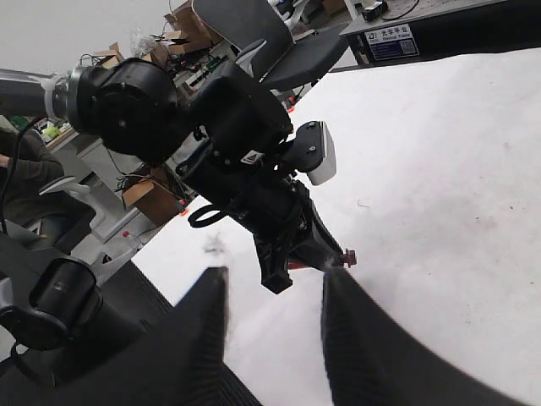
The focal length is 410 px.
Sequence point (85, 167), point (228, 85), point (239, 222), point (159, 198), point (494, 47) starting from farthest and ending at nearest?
point (85, 167) → point (159, 198) → point (494, 47) → point (239, 222) → point (228, 85)

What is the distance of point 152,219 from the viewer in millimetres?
2454

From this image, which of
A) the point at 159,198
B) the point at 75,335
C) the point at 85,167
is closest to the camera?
the point at 75,335

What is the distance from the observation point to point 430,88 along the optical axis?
0.661 meters

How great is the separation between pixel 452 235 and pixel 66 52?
3.343m

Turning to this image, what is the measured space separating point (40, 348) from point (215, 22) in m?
2.062

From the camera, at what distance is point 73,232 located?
6.614ft

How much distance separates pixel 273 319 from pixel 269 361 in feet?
0.164

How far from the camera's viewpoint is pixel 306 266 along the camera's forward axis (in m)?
0.408

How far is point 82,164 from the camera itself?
287.6cm

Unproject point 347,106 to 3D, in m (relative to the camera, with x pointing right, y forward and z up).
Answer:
(0.132, 0.772, 0.144)

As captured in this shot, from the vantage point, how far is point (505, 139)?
48.2cm

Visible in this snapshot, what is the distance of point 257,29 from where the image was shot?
232.3 centimetres

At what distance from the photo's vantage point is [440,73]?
0.679m

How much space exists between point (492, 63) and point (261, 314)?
0.494 m

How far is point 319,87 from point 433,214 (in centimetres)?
53.7

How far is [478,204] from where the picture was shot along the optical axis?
430mm

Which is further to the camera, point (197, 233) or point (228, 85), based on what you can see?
point (197, 233)

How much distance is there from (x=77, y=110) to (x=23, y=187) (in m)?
1.881

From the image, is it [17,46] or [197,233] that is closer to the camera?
[197,233]

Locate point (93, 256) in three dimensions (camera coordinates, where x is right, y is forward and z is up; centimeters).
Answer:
(-111.9, 255.3, -44.1)

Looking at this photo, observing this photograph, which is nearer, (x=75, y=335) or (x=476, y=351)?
(x=476, y=351)

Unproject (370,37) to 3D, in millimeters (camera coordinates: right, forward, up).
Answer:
(204, 898, 316)
